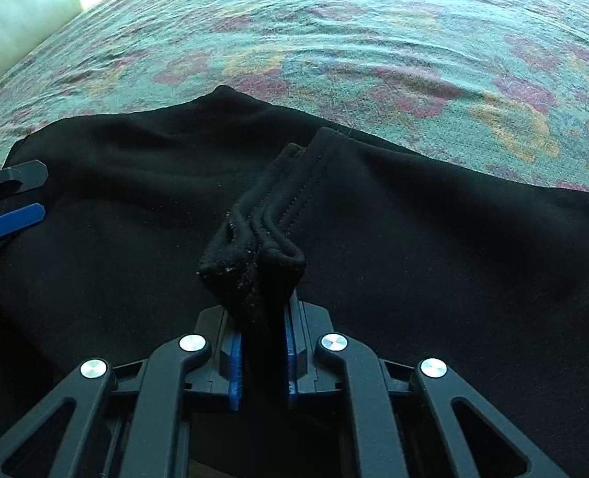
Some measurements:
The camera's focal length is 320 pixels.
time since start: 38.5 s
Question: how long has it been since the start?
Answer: 38.5 seconds

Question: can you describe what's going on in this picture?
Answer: a gripper with dark jaws and blue inner edges is pinching up a fold of black fabric. the black cloth is spread over a teal, flowery fabric. part of another grey and blue object pokes in at the left edge.

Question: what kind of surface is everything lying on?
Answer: a teal fabric with a floral pattern

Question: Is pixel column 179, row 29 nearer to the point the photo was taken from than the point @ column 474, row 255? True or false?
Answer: false

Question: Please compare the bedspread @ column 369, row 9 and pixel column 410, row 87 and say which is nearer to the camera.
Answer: pixel column 410, row 87

